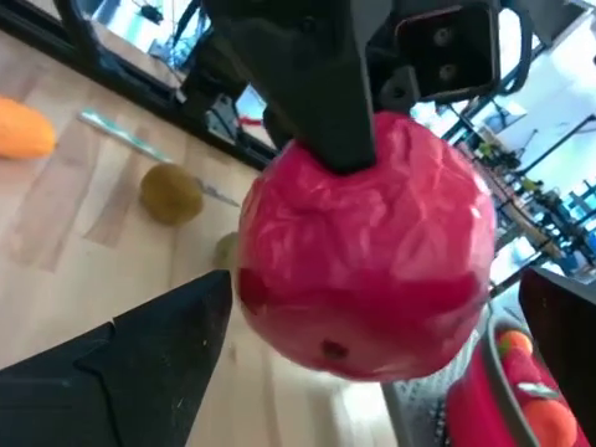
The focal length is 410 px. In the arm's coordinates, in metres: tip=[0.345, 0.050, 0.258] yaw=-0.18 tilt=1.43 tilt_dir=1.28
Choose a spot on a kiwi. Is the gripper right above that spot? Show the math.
Kiwi: pixel (171, 199)
Where the gripper would land: (387, 290)
Offset right in the picture: about -0.076 m
Offset up in the picture: about 0.311 m
Picture right, in the arm's axes = (cos(yaw), sin(yaw)) = (cos(-0.18), sin(-0.18)) = (0.984, -0.179)
Picture up, in the arm's axes = (-sin(yaw), cos(yaw)) = (0.179, 0.984)
Move = offset right * picture right + offset up * picture up = -0.076 * (0.984, -0.179) + 0.311 * (0.179, 0.984) = (-0.019, 0.320) m
Target = tip + move = (0.345, 0.050) + (-0.019, 0.320) = (0.326, 0.370) m
Length of the move = sqrt((-0.019)^2 + 0.320^2) = 0.321 m
Lined up (within 0.02 m)? 0.321 >= 0.02, so no
